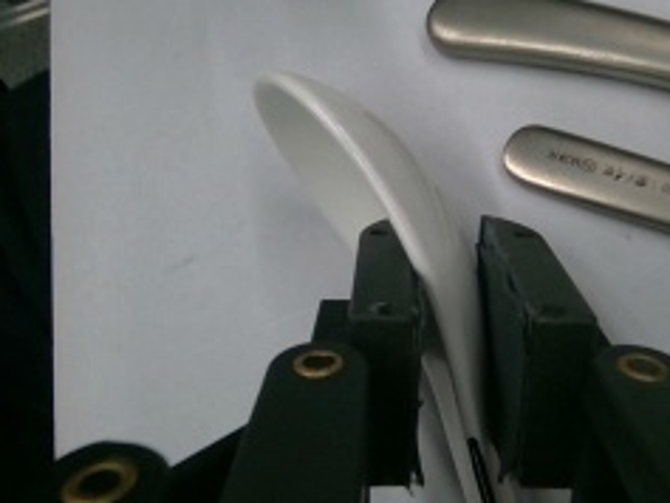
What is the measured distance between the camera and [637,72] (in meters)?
0.12

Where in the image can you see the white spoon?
(380,185)

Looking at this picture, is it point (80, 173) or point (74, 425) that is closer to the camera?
point (74, 425)

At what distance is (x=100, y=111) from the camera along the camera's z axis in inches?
6.05

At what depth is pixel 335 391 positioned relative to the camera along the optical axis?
0.06 metres

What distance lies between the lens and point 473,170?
4.78 inches

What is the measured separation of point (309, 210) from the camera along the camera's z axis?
0.11m

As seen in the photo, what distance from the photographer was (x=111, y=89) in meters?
0.16

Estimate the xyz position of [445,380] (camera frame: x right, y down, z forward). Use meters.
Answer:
(0.015, 0.018, 0.085)

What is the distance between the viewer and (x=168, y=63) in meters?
0.15

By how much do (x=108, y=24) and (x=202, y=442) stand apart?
0.383 ft

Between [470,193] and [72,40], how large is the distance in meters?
0.12

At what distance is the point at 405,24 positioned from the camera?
13.9cm

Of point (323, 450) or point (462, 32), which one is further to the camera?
point (462, 32)

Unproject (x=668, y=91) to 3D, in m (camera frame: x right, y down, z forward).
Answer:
(0.067, -0.032, 0.116)

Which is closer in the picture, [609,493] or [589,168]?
[609,493]

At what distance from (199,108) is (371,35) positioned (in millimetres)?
44

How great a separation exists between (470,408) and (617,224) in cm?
5.2
